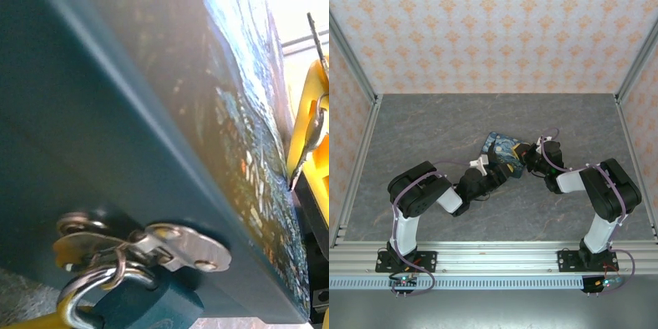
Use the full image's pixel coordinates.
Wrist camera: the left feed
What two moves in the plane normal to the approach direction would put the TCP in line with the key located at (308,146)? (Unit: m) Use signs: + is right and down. 0.032, -0.041
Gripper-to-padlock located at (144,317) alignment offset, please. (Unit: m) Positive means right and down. -0.016, -0.012
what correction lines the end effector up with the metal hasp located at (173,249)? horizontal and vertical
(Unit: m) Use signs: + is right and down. -0.007, -0.037
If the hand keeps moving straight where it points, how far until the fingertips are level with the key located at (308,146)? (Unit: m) 0.038
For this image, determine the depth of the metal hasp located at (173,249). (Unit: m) 0.062
